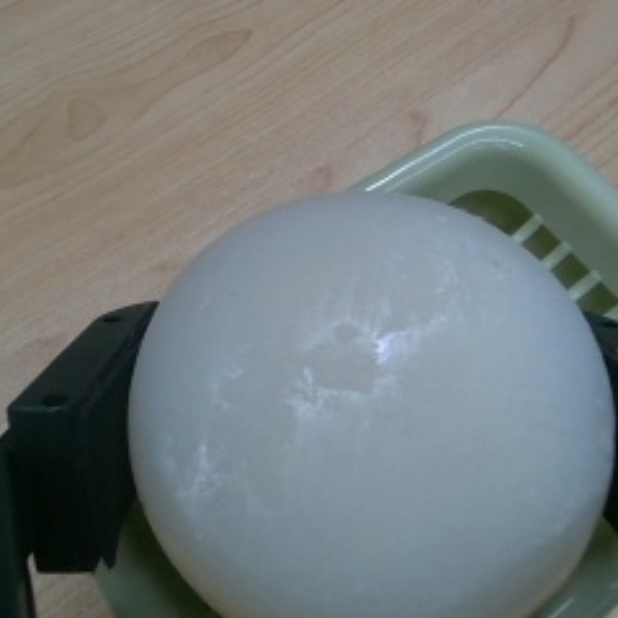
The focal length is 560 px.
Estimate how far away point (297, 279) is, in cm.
7.3
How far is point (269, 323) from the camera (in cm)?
7.1
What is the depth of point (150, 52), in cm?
17.2
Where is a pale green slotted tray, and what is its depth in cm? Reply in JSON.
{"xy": [498, 171], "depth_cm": 12.2}
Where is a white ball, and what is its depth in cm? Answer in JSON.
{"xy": [374, 418], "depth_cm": 6.6}
